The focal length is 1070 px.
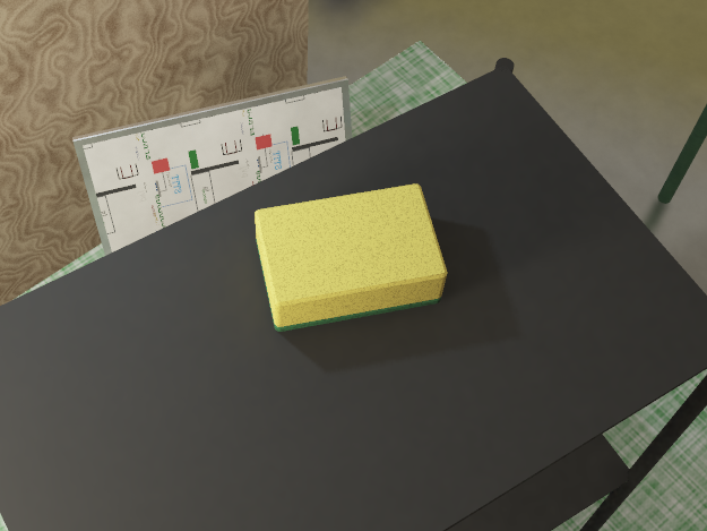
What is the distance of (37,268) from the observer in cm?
179.4

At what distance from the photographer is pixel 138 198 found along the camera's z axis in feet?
4.16

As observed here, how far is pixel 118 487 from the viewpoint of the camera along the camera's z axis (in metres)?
0.64

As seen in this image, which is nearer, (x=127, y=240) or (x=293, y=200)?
(x=293, y=200)

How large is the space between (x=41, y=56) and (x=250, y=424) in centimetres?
93.7

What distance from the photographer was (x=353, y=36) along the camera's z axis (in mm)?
2415

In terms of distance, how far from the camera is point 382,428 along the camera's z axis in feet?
2.20

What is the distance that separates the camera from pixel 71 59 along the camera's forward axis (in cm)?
148.9

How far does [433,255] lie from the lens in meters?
0.69

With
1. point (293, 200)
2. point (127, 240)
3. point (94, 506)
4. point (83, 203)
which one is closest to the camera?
point (94, 506)

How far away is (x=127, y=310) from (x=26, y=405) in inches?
3.47

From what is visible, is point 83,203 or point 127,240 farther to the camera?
point 83,203

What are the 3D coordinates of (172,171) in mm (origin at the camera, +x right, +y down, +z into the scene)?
(-214, -111, 1260)

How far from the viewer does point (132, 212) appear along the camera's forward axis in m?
1.28

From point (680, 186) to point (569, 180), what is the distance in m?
1.57

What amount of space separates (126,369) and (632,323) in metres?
0.34

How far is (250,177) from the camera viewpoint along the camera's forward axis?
1.30 metres

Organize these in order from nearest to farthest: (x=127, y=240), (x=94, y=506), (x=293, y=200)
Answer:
(x=94, y=506) → (x=293, y=200) → (x=127, y=240)

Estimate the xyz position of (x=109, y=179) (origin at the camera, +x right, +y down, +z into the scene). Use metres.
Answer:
(-0.284, -0.100, 1.239)

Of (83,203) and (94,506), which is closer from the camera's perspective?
(94,506)

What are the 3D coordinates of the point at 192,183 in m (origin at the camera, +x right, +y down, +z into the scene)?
(-0.193, -0.098, 1.280)

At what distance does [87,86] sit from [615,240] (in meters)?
1.02

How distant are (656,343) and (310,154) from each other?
26.64 inches
